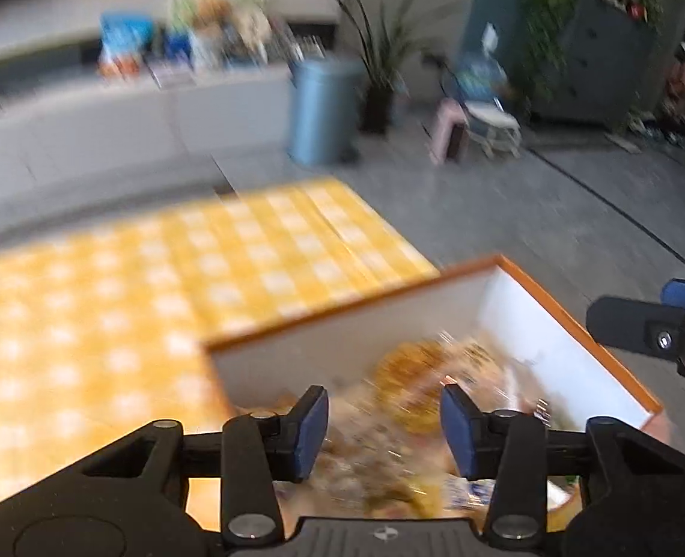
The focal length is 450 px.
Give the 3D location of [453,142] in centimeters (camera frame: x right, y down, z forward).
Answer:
(44.5, -56.1, 174.0)

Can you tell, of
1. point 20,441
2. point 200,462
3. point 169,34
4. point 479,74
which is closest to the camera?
point 200,462

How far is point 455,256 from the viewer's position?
1326 mm

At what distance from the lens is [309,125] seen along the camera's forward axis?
5.070 feet

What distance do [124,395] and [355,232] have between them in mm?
359

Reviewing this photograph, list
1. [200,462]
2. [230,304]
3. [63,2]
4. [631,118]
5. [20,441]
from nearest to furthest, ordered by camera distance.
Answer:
[200,462] → [20,441] → [230,304] → [63,2] → [631,118]

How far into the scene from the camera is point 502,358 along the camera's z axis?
442mm

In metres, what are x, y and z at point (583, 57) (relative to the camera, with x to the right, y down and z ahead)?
(1.402, -1.344, 2.167)

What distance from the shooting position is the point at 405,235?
4.510 feet

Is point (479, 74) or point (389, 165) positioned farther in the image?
point (479, 74)

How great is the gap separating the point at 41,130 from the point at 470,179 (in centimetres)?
161.7

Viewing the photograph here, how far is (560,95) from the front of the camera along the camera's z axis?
2.271 meters

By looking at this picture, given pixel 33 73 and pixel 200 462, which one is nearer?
pixel 200 462

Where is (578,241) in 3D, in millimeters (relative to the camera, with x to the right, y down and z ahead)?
(886, -146, 1527)

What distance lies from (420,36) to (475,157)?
67.7cm

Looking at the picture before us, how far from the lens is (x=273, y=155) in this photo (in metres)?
1.668

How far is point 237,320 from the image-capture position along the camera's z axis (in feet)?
1.472

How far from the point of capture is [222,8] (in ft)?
4.650

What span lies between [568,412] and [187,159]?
1.517m

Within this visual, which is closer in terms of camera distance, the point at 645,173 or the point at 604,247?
the point at 604,247

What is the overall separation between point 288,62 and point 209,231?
1.310 m

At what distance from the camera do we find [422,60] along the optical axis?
2.077 m

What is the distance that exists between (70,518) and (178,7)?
1761mm
